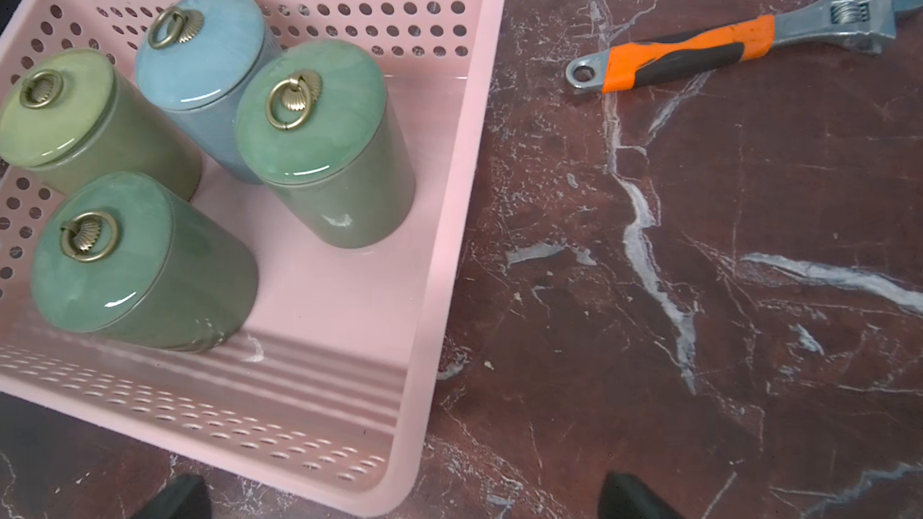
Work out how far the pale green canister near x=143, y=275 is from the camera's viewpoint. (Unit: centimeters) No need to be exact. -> It's 19 cm away.
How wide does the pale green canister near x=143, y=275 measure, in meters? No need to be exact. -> Somewhere near 0.08 m.
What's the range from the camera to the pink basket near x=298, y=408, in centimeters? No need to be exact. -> I'd estimate 24 cm.
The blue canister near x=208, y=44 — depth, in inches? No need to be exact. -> The blue canister near x=208, y=44 sits about 9 in away.
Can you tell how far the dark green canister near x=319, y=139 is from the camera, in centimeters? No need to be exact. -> 19 cm or so.
